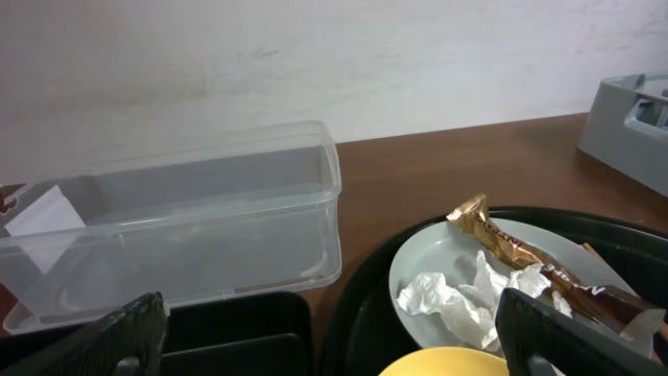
Input: Relative to the gripper, is the plate at (439, 250) on the left? (yes/no)
Output: No
Input: In your own frame, how far and which ways do you need to move to touch the round black tray at (367, 341) in inches?
Output: Right: 1.1 inches, down: 6.1 inches, forward: 4.7 inches
Input: From this vantage point, how far off is the plate at (439, 250) in inches?
Output: 13.4 inches
